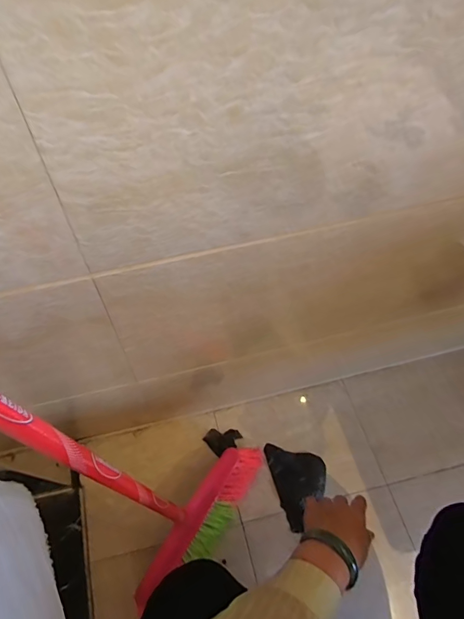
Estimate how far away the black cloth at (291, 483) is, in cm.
74.2
